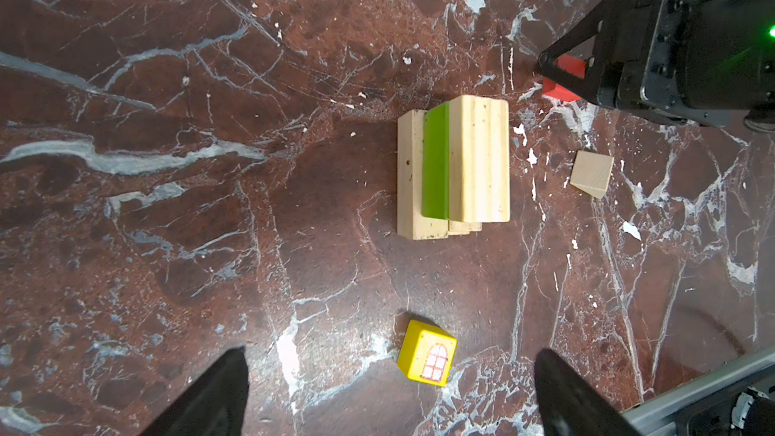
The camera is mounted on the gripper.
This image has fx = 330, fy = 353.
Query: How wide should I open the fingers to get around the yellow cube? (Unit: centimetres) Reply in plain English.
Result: The true width of the yellow cube is 3.4 cm.
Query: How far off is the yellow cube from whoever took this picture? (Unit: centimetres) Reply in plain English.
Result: Seen from the camera, the yellow cube lies at a depth of 21.3 cm.
